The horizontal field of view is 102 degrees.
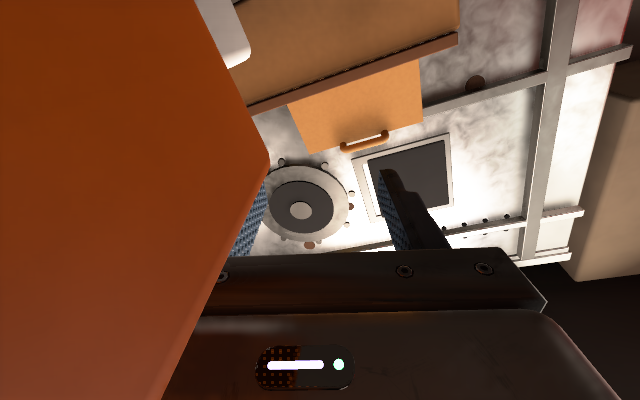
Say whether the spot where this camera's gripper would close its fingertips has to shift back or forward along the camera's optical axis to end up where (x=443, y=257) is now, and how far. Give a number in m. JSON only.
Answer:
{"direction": "back", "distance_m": 0.091}

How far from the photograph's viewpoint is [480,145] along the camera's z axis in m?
1.001

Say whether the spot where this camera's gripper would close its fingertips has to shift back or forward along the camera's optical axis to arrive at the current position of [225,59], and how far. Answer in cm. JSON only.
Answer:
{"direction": "back", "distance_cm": 8.6}

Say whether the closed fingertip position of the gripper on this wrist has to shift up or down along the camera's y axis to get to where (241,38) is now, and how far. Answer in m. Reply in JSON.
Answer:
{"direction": "up", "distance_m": 0.049}

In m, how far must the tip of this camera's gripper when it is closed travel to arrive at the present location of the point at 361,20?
0.109

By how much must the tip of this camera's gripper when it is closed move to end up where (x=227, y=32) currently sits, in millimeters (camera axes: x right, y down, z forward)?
(-30, -45, -81)

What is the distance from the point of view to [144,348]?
0.020 m

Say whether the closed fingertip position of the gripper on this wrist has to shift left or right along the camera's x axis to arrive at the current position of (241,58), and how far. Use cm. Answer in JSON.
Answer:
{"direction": "left", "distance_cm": 2.9}

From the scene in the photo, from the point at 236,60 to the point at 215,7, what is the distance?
0.015m

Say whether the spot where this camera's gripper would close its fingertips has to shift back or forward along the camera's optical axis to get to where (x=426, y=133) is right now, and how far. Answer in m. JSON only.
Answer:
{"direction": "forward", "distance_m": 0.824}

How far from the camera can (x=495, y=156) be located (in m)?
1.022

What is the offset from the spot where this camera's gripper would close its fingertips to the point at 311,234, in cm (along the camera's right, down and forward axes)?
(-4.3, 18.1, 113.2)

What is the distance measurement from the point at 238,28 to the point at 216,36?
0.070 feet

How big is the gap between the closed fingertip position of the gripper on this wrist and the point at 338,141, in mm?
198

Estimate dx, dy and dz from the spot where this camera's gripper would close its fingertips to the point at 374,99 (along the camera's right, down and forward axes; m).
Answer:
(0.064, -0.110, 0.143)

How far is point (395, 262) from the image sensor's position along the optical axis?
73mm

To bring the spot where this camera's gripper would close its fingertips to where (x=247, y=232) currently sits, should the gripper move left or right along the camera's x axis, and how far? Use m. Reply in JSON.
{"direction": "left", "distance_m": 0.036}

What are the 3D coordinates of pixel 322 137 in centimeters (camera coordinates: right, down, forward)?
(0.3, -8.3, 34.3)

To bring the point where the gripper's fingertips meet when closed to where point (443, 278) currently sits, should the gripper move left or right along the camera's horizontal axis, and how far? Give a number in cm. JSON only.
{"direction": "right", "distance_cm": 3.1}

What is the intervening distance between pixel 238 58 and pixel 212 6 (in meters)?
0.015
